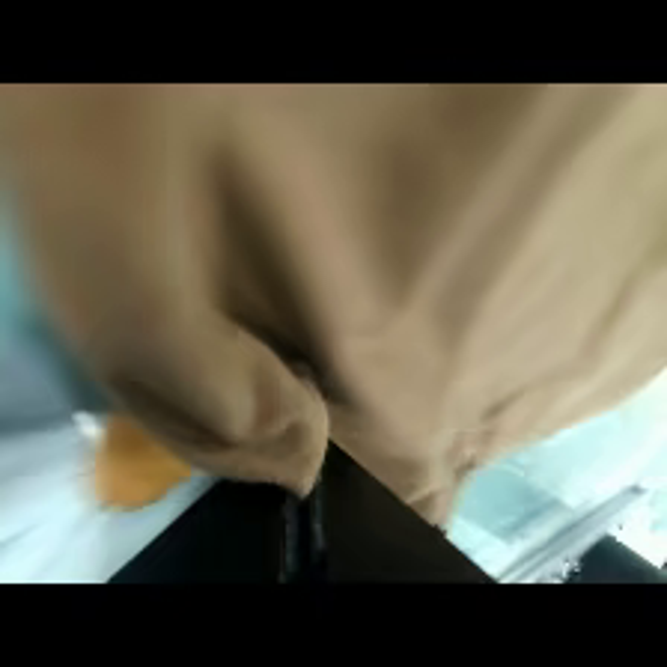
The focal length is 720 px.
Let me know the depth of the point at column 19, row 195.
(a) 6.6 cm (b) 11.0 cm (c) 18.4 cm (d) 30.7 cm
(b)
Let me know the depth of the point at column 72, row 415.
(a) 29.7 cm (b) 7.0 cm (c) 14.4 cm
(c)
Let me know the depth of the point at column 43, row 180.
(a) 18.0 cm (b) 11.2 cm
(b)
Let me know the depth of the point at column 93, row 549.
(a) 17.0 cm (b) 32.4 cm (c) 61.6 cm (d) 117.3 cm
(a)
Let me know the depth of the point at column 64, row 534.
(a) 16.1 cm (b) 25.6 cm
(a)
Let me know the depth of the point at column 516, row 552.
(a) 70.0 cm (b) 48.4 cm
(b)
